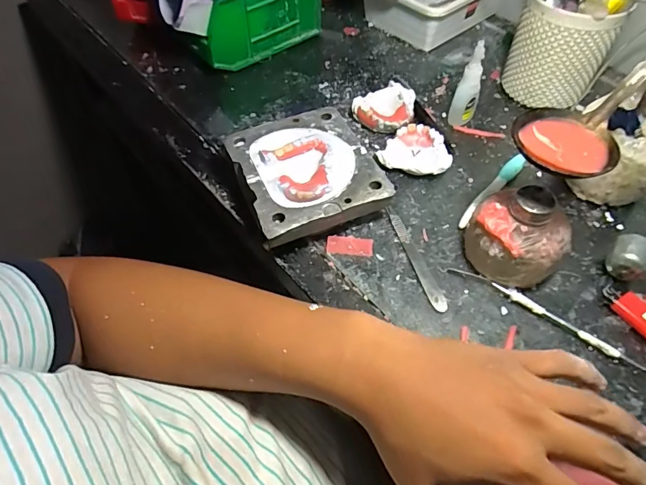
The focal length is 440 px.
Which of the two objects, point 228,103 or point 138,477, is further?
point 228,103

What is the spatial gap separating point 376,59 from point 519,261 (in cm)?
33.5

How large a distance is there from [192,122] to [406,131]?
229mm

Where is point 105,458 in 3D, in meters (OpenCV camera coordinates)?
(-0.110, 0.109, 0.223)

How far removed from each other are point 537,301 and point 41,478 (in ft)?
1.105

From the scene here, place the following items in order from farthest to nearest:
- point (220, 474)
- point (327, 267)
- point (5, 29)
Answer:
point (5, 29) → point (327, 267) → point (220, 474)

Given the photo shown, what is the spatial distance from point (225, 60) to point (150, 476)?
440 millimetres

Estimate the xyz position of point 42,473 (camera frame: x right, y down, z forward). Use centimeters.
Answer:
(-12.1, 10.0, 19.1)

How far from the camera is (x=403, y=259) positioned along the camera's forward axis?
37.6 centimetres

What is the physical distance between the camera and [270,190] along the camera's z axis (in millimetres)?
375

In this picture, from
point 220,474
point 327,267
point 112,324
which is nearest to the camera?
point 220,474

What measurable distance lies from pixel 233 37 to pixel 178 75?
0.083m

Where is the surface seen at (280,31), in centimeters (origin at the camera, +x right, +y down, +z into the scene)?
(-5.2, -25.9, 54.3)

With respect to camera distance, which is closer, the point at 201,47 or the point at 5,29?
the point at 201,47

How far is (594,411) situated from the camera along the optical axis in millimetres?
249

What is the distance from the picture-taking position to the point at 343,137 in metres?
0.408

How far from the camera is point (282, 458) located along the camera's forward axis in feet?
0.961

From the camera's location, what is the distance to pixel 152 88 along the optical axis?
51.3cm

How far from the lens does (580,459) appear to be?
0.753 ft

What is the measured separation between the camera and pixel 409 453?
242mm

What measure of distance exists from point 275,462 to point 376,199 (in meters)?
0.210

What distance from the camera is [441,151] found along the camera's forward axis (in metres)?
0.425

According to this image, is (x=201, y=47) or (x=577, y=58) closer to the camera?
(x=577, y=58)
